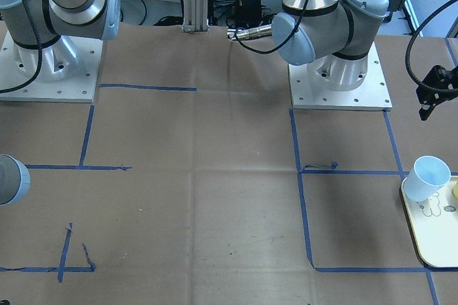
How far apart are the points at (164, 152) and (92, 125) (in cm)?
19.1
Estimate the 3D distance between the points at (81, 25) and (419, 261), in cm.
84.8
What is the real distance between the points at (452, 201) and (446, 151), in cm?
14.5
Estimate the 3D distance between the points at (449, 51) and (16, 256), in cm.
122.3
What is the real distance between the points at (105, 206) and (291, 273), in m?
0.413
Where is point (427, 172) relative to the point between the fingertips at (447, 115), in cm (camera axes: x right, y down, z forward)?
6.3, 8.2, 20.7
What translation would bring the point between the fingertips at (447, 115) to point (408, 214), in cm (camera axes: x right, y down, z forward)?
1.6, 17.4, 19.8
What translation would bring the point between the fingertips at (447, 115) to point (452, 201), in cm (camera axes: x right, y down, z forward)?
12.0, 14.4, 21.6
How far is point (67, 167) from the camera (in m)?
0.955
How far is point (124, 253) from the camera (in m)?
0.865
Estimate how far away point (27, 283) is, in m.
0.827
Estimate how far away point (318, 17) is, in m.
0.874
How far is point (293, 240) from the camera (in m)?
0.898
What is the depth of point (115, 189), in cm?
93.9
